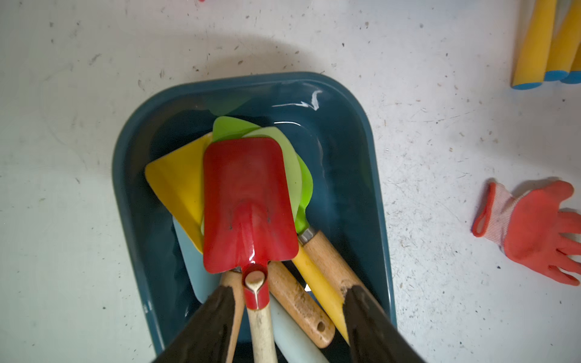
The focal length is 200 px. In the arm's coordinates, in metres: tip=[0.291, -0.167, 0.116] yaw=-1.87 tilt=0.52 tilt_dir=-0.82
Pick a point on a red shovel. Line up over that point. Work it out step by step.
Red shovel: at (249, 233)
Going straight down, the gripper lands at: (269, 253)
Offset right in the picture: about -0.014 m
Offset up in the picture: about 0.014 m
Picture right, in the arm's axes = (cos(yaw), sin(yaw)) = (cos(-1.87), sin(-1.87)) = (-0.295, -0.956)
Picture up, in the arm's axes = (-sin(yaw), cos(yaw)) = (0.956, -0.295)
Move = offset right * picture right + offset up * picture up = -0.014 * (-0.295, -0.956) + 0.014 * (0.956, -0.295) = (0.018, 0.009) m
New position = tip + move = (0.291, -0.167) + (0.018, 0.009) = (0.309, -0.158) m
Distance to move = sqrt(0.018^2 + 0.009^2) = 0.02012 m
Lined up to begin with (within 0.02 m)? 0.02012 >= 0.02, so no
